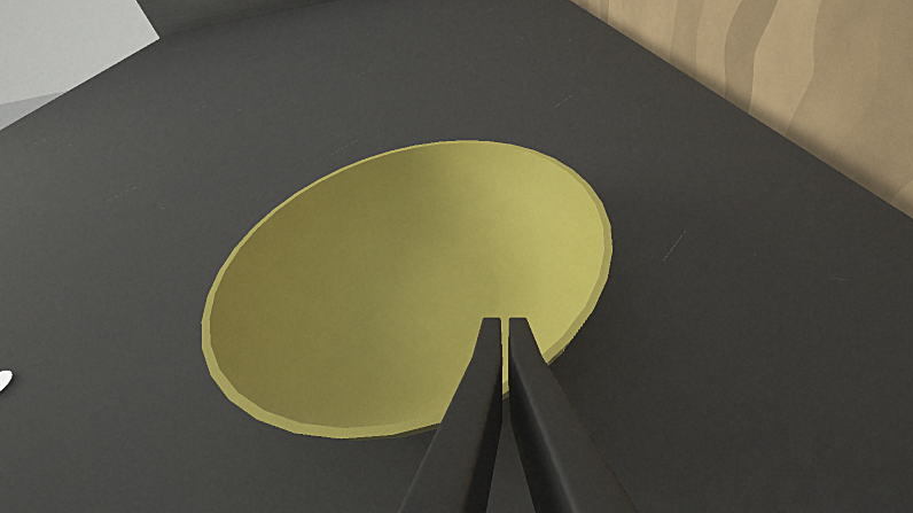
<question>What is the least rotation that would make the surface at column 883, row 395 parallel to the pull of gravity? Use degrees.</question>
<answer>about 90°</answer>
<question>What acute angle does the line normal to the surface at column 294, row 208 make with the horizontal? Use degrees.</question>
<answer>about 20°</answer>
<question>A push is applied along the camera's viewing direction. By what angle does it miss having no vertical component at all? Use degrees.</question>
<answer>about 42°</answer>
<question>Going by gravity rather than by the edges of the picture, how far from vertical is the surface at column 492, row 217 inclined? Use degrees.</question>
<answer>about 52°</answer>
